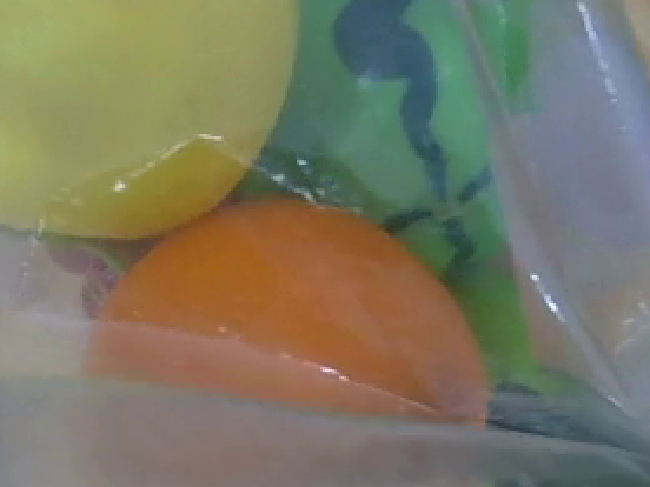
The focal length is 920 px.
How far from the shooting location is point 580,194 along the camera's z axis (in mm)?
259

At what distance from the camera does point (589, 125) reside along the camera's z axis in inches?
10.25

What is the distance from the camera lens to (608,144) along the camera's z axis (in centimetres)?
26.3

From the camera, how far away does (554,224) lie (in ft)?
0.822

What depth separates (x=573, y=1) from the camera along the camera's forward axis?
258mm

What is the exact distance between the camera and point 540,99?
25.5 cm

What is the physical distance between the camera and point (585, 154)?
26.0 cm

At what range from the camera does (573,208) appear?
0.843ft
